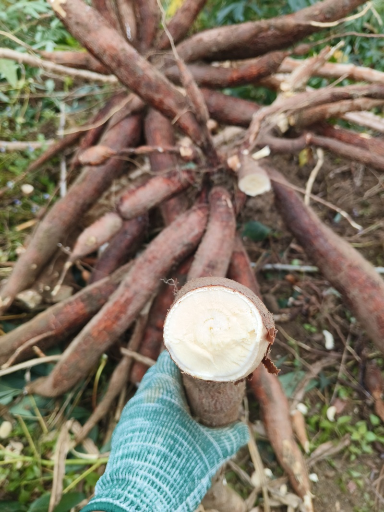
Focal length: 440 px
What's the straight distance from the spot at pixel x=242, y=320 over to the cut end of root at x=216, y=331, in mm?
19
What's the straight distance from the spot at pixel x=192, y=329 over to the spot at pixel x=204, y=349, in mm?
16
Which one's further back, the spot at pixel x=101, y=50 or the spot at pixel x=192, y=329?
spot at pixel x=101, y=50
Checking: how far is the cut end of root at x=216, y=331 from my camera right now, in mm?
292
